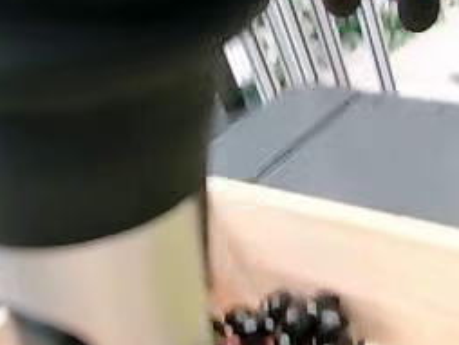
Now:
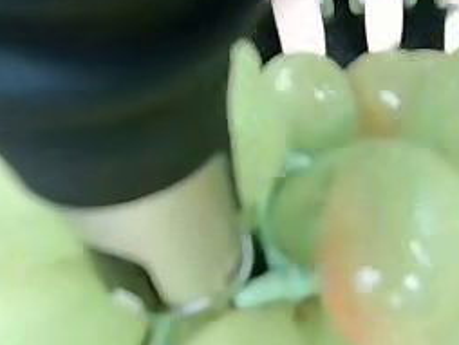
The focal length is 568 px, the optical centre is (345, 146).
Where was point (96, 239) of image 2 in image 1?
on the gripper
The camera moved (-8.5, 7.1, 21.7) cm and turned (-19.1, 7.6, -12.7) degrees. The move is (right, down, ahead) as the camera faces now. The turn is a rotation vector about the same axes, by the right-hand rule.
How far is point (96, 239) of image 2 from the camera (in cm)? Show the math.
Match in image 1: it moves with the camera, so can't triangulate
Depth ~ 7.4 cm
